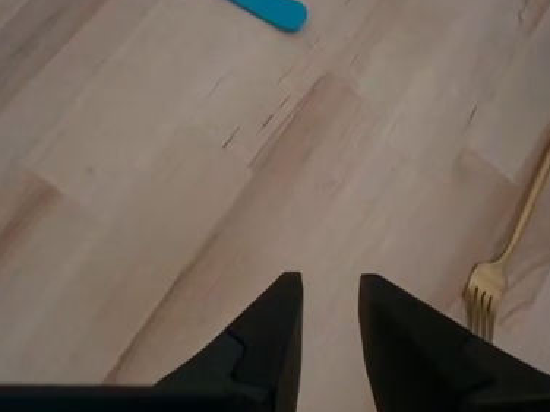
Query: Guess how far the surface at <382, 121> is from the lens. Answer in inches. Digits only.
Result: 10.7
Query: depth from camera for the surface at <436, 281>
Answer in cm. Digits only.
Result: 26.9
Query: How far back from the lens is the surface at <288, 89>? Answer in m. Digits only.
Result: 0.261
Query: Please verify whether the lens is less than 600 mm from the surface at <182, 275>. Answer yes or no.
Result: Yes
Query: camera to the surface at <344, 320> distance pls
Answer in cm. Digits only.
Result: 25.5
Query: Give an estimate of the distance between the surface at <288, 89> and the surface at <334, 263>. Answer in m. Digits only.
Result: 0.098
